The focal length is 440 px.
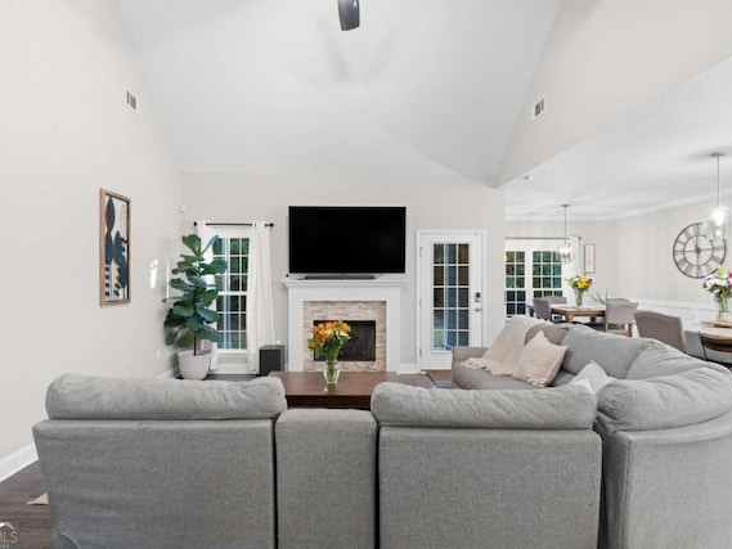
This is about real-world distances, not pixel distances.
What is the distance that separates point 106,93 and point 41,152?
1165 millimetres

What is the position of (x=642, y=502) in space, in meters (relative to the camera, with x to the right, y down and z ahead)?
(0.99, 0.81, 1.62)

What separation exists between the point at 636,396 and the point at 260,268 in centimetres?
490

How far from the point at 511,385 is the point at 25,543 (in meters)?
3.21

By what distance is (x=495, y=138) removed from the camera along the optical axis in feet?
18.5

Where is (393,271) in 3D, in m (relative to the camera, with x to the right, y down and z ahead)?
(0.35, -0.03, 5.97)

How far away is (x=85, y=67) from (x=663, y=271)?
9.17m

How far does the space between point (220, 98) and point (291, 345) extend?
3.19 m

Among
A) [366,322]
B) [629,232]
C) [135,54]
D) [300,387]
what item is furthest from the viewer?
[629,232]

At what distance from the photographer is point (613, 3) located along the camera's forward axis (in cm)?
360

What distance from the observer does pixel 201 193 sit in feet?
19.5

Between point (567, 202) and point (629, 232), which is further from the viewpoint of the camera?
point (629, 232)

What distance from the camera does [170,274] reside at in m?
5.52

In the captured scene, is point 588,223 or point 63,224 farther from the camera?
point 588,223

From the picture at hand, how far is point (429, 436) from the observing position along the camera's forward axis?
164 cm

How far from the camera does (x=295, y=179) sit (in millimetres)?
6028

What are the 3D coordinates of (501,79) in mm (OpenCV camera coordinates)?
(1490, -2169, 4967)

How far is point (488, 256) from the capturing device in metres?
6.21

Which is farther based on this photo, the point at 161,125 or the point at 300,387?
the point at 161,125

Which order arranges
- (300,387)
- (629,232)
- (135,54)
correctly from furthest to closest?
(629,232), (135,54), (300,387)

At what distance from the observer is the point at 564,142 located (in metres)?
4.46

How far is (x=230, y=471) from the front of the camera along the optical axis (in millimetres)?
1677

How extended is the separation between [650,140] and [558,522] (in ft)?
12.8
